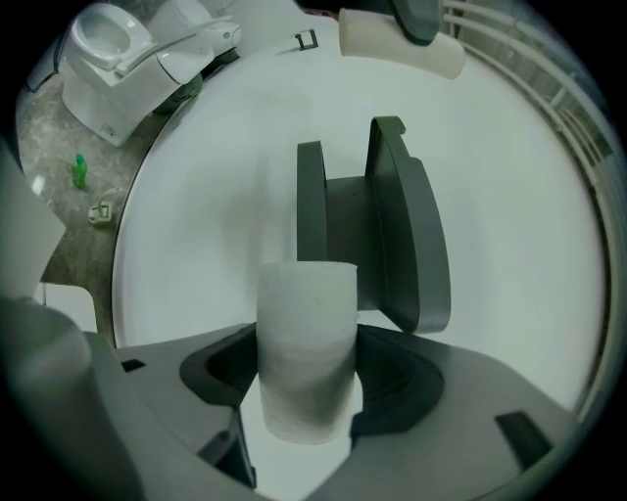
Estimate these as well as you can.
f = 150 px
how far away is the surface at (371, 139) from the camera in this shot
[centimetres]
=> 12.0 cm
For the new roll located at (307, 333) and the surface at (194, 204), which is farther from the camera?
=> the surface at (194, 204)
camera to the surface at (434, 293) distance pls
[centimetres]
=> 6.4 cm
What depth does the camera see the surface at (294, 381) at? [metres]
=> 0.061 m
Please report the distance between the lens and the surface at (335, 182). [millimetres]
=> 189 mm
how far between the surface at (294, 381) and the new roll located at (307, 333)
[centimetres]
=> 3.0 cm
